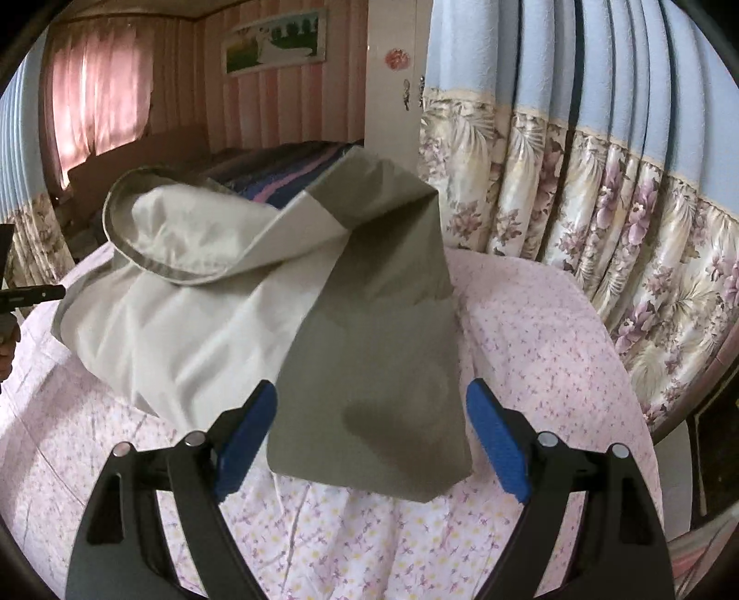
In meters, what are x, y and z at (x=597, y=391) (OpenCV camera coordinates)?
(0.226, 0.088, 0.206)

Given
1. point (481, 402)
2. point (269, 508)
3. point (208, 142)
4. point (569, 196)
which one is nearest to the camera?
point (481, 402)

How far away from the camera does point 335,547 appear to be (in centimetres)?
12.2

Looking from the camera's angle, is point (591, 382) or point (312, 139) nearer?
point (591, 382)

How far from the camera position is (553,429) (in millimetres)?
182

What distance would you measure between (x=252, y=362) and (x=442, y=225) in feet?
1.186

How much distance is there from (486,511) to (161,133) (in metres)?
3.641

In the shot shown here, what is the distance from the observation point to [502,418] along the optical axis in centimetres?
8.1

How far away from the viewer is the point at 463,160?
342 millimetres

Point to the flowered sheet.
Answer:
(531, 346)

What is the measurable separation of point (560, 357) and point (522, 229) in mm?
220

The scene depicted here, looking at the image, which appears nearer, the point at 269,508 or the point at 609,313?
the point at 269,508

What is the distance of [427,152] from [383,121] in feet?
6.797

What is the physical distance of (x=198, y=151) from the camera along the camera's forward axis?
8.893ft

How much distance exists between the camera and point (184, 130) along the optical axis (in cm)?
239.0

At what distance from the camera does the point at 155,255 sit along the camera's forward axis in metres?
0.215

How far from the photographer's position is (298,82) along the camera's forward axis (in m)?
2.304

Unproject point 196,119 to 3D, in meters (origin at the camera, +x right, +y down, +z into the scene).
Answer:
(-2.226, -2.357, 2.559)
